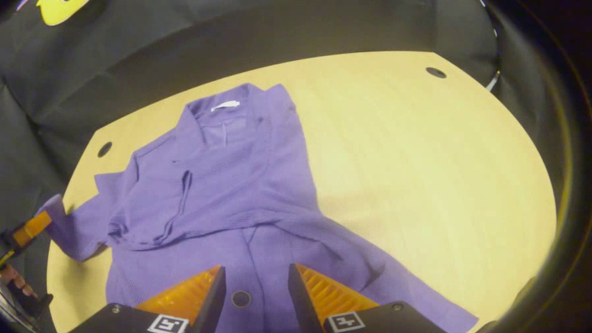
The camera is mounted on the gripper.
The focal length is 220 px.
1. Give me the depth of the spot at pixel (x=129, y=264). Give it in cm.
about 18.1cm
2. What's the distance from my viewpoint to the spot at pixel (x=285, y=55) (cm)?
about 44.5cm
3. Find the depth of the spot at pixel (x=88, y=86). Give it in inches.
about 13.0in
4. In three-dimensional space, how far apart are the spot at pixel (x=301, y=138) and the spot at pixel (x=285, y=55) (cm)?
about 31.4cm
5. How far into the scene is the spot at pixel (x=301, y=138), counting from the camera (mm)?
about 272mm
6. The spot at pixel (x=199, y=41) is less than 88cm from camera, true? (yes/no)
yes
